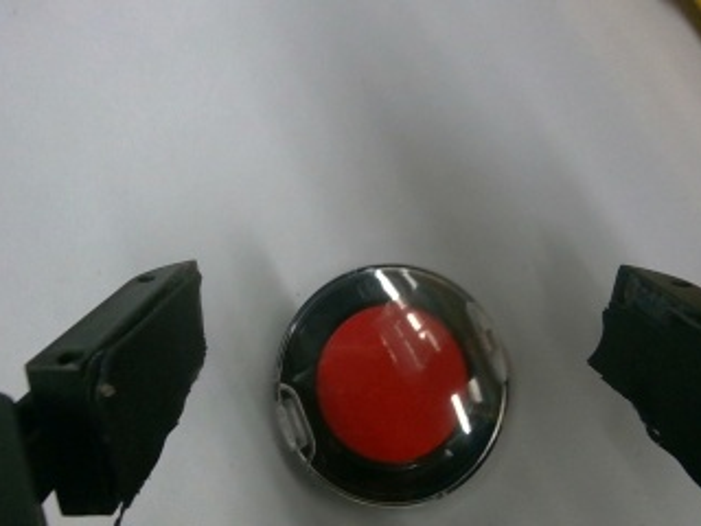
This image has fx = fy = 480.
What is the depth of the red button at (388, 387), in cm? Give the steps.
True span ≈ 4.0 cm
Endpoints: (365, 457), (414, 310)
Apparent span = sqrt((414 - 365)^2 + (457 - 310)^2) = 155 px
Depth = focal length * true span / apparent span = 480 * 4.0 / 155 = 12.4 cm
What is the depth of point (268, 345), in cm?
13.2
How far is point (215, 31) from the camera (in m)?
0.148
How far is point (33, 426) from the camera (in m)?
0.062
